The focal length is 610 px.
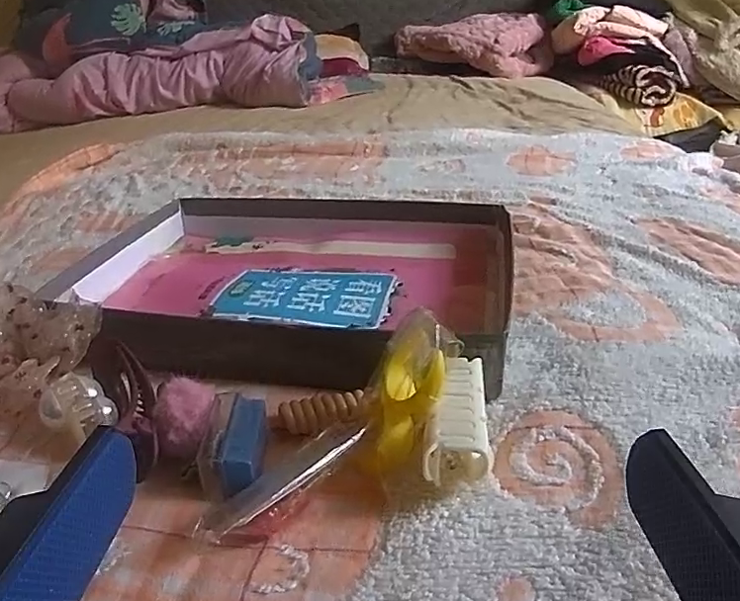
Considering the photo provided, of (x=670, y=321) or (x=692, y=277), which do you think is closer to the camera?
(x=670, y=321)

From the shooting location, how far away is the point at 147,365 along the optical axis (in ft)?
1.137

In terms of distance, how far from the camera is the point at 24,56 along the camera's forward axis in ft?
4.647

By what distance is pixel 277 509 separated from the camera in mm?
235

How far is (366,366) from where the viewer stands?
1.034 feet

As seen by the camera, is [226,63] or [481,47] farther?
[481,47]

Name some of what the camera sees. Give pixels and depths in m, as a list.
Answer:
- white comb clip (461, 424): 0.252 m

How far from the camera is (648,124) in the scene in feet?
4.986

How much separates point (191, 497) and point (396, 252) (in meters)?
0.290

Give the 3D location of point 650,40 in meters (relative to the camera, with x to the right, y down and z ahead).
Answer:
(0.813, -0.746, 1.509)

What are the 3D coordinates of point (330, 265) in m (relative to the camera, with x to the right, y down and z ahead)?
(-0.031, -0.028, 0.482)

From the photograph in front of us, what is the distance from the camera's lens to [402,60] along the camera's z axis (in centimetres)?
192.0

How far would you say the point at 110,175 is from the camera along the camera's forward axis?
0.798m

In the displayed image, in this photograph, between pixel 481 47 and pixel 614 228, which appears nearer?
pixel 614 228

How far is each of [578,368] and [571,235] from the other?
22.8cm

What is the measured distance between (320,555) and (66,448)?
0.484 ft

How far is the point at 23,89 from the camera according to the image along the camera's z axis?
4.613 feet

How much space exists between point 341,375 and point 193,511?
0.358 ft
